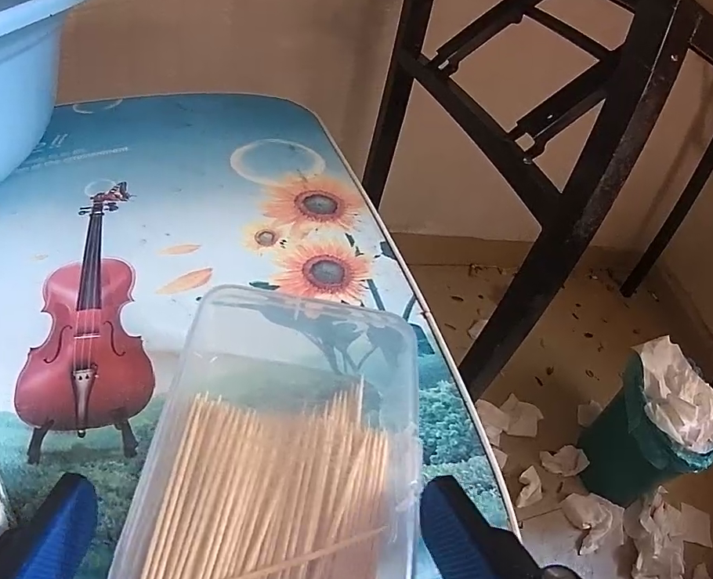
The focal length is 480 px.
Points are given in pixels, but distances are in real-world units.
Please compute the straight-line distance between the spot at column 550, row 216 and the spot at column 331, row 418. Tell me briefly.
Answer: Around 31.2 cm, point to point.
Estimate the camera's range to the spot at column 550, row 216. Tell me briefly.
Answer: Somewhere near 37.4 cm.
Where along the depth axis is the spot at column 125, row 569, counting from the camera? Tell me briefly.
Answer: Around 8.6 cm.
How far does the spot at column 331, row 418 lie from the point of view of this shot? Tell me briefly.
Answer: Roughly 13.0 cm from the viewpoint.
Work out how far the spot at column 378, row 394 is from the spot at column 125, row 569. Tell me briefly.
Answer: Around 8.6 cm, point to point.
